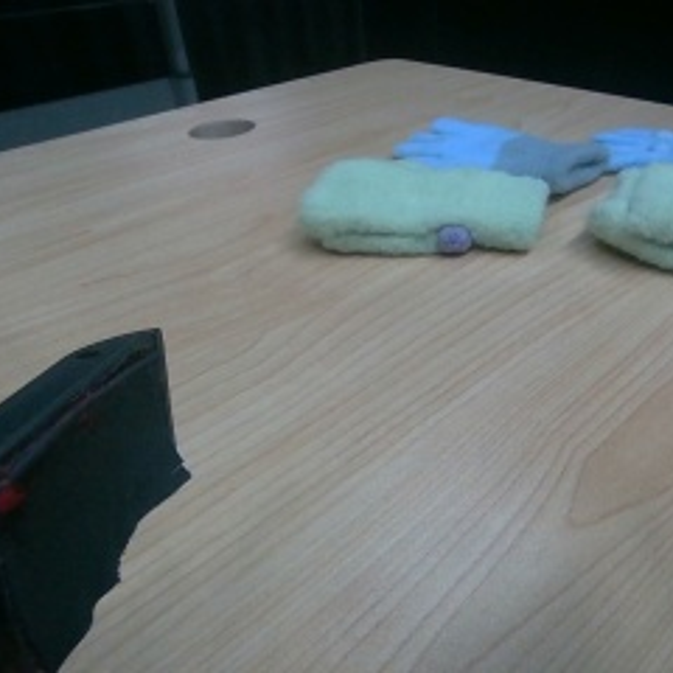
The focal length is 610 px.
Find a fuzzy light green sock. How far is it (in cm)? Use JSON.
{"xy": [379, 206], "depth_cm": 27.7}
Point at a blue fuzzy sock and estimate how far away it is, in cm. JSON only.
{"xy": [458, 144], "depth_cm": 37.3}
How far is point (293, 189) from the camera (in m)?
0.352
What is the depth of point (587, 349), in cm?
21.6
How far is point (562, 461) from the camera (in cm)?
17.3
